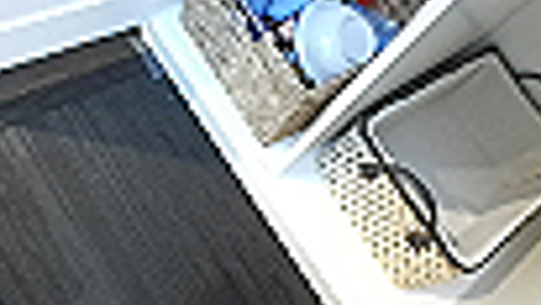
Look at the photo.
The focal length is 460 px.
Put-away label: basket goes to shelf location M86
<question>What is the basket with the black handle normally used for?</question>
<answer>storing or carrying things</answer>
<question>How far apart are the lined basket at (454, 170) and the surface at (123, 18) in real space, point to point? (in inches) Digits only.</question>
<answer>27.6</answer>
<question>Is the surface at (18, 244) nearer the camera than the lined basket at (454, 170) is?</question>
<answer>Yep.</answer>
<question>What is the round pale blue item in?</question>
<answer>a woven basket</answer>
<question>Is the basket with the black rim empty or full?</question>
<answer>empty</answer>
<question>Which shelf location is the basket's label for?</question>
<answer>The label says the basket goes to shelf location M86.</answer>
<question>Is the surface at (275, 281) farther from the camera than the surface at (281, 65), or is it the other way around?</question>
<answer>surface at (275, 281)</answer>
